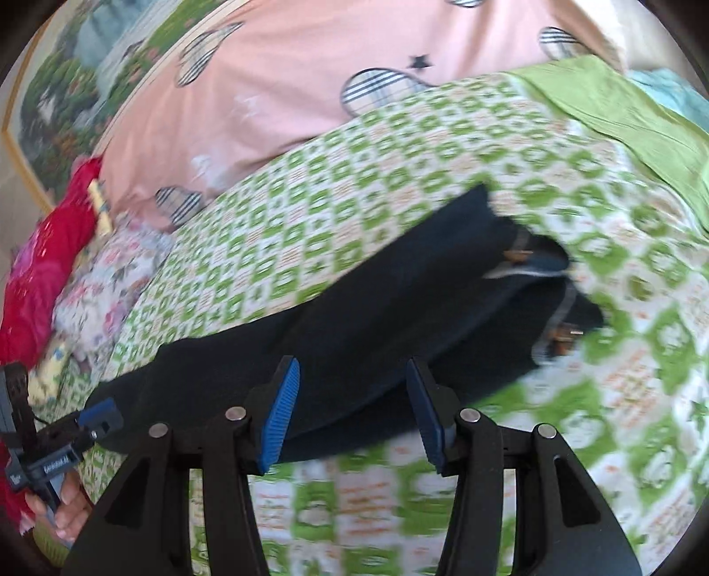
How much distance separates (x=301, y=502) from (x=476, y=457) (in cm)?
15.1

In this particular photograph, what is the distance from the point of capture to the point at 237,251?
1.391 feet

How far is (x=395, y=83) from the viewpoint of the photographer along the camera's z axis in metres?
0.419

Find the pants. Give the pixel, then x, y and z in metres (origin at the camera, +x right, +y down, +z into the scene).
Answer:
(355, 319), at (0.003, 0.020, 0.193)

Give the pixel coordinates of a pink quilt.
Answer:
[310,80]

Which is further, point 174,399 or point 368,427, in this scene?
point 174,399

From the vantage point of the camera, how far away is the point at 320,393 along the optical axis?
173 millimetres

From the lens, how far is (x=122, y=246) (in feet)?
1.834

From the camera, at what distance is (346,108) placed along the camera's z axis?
45.9cm

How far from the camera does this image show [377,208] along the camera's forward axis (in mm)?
322

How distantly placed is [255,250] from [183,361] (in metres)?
0.198

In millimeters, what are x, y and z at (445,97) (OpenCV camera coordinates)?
(164, -337, 367)

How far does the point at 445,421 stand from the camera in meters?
0.072

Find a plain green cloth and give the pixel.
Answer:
[621, 111]

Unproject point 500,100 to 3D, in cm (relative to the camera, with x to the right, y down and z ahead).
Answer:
(24.0, -30.7, 30.9)

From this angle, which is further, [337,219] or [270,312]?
[337,219]

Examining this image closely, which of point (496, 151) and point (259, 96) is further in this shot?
point (259, 96)

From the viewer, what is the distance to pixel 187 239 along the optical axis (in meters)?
0.557

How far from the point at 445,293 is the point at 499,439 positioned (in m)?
0.113

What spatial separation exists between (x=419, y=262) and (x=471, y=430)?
13.9 centimetres
